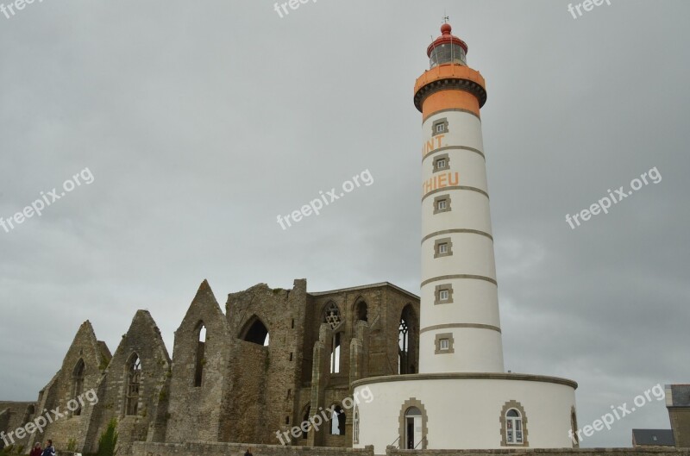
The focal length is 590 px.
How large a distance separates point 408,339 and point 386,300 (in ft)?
13.4

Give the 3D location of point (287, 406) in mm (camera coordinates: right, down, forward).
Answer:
(-3110, 9680, 32188)

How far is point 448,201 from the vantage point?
81.8 ft

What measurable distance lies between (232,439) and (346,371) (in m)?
7.00

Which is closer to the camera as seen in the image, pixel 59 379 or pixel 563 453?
pixel 563 453

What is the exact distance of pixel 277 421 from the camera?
32.2 metres

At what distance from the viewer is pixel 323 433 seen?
2983 cm

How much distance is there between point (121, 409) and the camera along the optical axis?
113 feet

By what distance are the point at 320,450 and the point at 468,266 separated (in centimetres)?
914

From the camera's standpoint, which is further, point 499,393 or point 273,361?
point 273,361

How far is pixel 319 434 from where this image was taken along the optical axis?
1165 inches

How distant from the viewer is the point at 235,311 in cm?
3681

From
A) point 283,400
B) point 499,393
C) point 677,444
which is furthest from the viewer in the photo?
point 677,444

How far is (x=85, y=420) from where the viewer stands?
114 ft

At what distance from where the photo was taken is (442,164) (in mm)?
25797

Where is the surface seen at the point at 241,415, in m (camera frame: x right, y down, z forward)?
(-5.51, 9.93, 31.50)

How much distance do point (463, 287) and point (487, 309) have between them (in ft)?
4.24

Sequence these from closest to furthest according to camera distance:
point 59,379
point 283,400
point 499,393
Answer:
point 499,393
point 283,400
point 59,379

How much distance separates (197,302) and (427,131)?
16.7m

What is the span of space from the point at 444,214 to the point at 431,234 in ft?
3.24

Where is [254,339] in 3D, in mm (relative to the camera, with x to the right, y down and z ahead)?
(-5788, 7145, 38125)

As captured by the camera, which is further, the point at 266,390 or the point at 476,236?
the point at 266,390

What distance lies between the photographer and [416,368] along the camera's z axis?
35.5 metres
